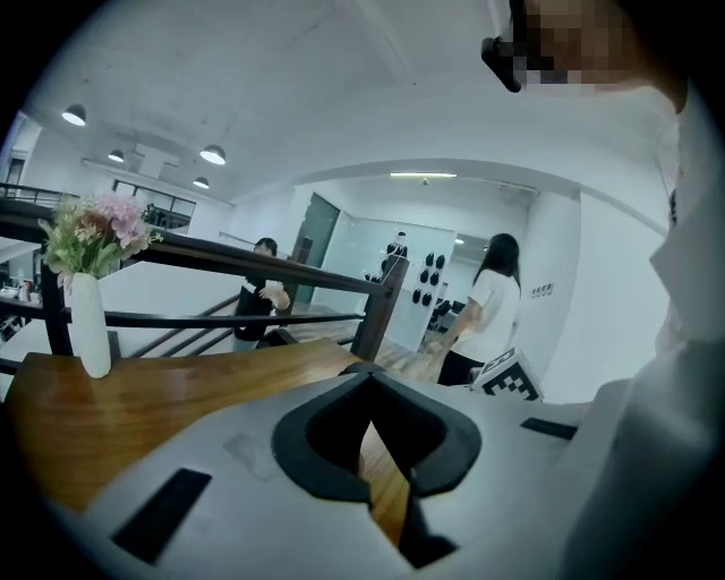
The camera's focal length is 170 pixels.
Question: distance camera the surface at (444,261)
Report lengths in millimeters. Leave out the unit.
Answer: 2846

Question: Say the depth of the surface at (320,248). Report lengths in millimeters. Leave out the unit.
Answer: 3704

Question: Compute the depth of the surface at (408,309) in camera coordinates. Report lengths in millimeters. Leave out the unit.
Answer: 3114

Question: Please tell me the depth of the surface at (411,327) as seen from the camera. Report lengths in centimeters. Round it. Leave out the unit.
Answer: 305

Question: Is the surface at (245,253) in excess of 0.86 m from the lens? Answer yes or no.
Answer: No.

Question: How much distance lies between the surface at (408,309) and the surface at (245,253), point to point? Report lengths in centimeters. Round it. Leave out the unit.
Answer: 295

